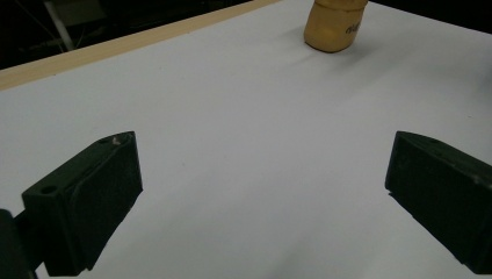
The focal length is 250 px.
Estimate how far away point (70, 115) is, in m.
0.26
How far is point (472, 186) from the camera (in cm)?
6.4
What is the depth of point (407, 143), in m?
0.08
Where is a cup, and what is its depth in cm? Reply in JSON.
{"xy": [335, 14], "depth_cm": 33.6}
